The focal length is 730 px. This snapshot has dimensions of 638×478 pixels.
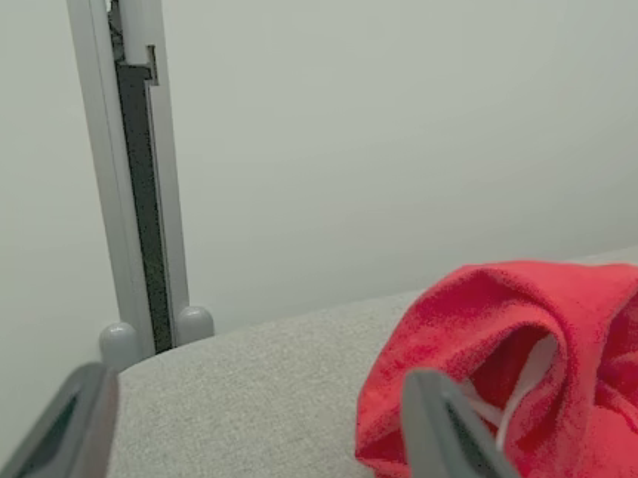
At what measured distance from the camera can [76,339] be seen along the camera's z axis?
0.699 meters

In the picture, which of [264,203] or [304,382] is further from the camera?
[264,203]

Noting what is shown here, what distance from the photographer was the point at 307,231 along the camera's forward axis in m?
0.774

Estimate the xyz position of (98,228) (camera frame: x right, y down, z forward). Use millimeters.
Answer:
(-207, -10, 675)

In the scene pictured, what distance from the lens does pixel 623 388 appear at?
0.285 meters

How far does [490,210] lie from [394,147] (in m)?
0.161

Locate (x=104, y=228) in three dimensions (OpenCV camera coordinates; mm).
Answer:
(-202, -10, 678)

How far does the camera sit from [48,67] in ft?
2.011

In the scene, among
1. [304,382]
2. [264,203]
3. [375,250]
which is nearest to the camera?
[304,382]

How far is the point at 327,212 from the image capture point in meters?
0.775

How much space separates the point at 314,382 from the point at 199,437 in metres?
0.072

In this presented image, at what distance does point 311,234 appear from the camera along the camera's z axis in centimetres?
77.7

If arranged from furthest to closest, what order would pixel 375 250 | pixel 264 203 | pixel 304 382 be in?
pixel 375 250 → pixel 264 203 → pixel 304 382

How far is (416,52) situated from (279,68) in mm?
144

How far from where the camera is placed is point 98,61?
0.631 meters

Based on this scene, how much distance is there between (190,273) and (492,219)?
364 millimetres

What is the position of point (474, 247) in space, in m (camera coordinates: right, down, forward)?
(0.180, 0.012, 0.874)

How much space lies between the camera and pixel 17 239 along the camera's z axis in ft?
2.111

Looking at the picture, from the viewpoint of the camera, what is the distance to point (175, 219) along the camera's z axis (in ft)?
2.319

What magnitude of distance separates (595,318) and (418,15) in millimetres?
564

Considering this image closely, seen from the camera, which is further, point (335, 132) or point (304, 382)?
point (335, 132)

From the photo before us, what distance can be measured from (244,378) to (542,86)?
22.19 inches

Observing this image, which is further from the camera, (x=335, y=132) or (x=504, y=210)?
(x=504, y=210)
